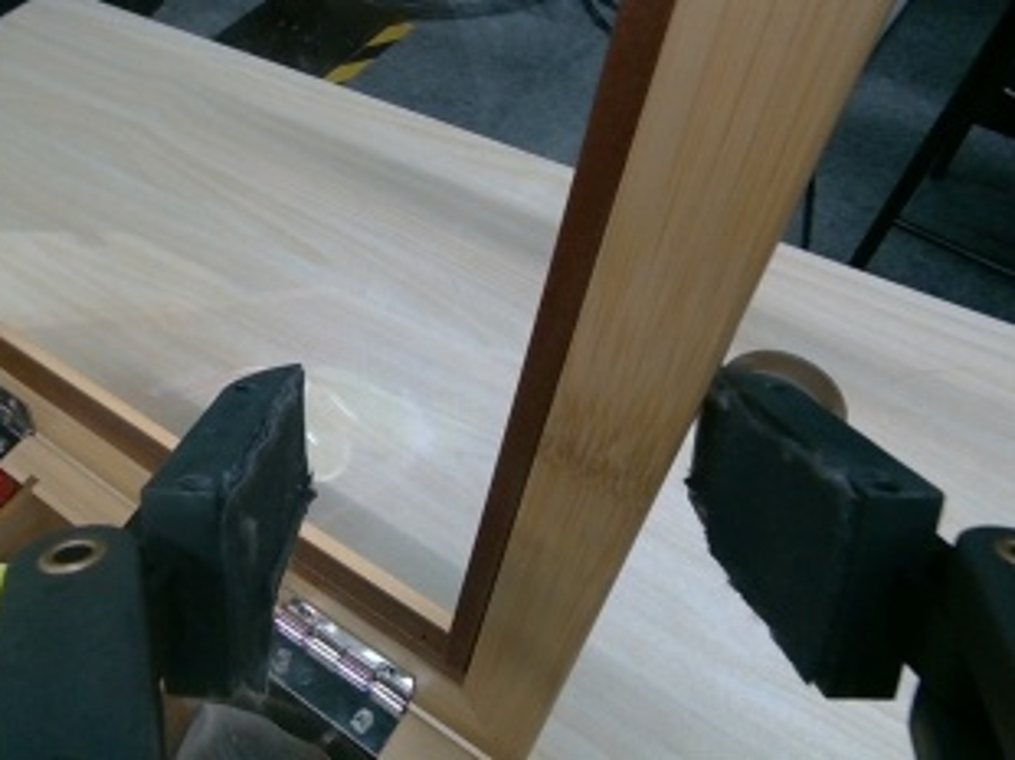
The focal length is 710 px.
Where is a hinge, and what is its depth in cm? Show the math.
Position in the image: (329, 669)
Opposite edges: (309, 706), (356, 640)
Size in the image = √((356 − 309)² + (706 − 640)²) = 81 px
Actual size ≈ 1.8 cm
Depth = focal length × actual size / size in the image = 710 × 1.8 / 81 = 15.8 cm
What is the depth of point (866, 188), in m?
1.21
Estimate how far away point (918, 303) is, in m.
0.31
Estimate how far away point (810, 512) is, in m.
0.07
